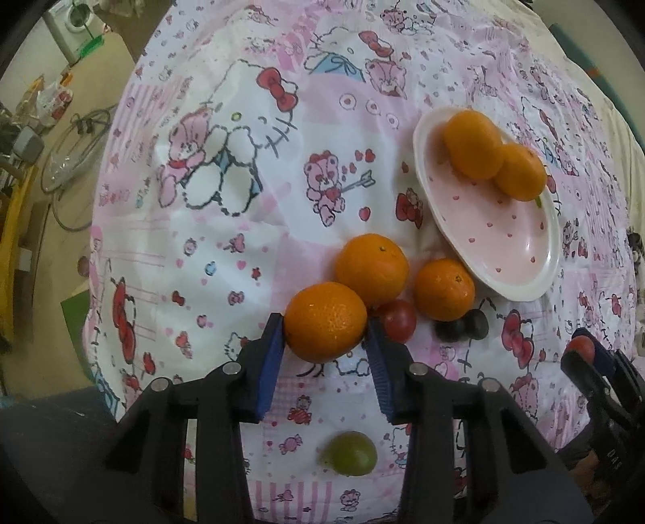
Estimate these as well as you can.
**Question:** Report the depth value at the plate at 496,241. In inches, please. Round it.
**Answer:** 7 in.

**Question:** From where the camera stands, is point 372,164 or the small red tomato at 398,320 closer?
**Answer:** The small red tomato at 398,320.

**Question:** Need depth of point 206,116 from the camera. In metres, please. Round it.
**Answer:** 0.14 m.

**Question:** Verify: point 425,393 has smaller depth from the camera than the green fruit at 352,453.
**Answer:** Yes.

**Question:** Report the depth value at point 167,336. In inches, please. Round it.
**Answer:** 5 in.

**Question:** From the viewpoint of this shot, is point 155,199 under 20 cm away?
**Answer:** Yes.

